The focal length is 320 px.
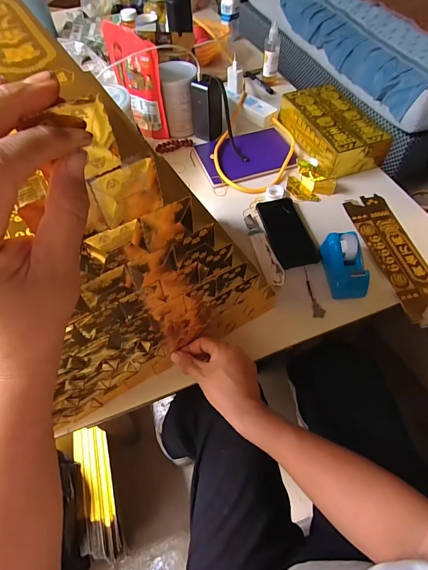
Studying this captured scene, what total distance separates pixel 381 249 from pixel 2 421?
615mm

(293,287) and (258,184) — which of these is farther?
(258,184)

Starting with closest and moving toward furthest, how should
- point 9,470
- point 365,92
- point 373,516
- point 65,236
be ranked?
point 65,236 < point 9,470 < point 373,516 < point 365,92

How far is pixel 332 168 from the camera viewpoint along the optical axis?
2.286 feet

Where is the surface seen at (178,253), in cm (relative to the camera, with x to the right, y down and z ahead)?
(-3.2, -2.8, 29.4)

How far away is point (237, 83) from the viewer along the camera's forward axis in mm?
848

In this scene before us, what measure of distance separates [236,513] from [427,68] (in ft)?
4.80

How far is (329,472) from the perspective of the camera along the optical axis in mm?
346

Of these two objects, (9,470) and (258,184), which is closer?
(9,470)

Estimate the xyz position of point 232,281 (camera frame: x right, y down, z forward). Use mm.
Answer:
(23, -4, 392)

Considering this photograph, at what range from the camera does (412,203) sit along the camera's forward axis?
0.67 metres

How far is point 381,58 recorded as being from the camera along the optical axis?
122.8 centimetres

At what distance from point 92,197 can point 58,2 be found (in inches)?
76.81

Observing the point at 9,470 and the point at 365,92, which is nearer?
the point at 9,470

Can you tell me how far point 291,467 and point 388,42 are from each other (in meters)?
1.58

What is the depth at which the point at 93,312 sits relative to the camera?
289mm

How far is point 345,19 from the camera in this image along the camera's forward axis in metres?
1.38

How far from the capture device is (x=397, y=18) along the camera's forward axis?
1.29 metres

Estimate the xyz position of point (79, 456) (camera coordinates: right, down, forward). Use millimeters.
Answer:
(-305, 391, 736)

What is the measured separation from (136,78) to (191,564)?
89.9cm

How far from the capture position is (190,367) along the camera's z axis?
436 millimetres

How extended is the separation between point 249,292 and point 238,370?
106 mm

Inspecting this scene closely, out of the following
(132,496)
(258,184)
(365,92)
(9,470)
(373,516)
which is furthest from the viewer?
(365,92)
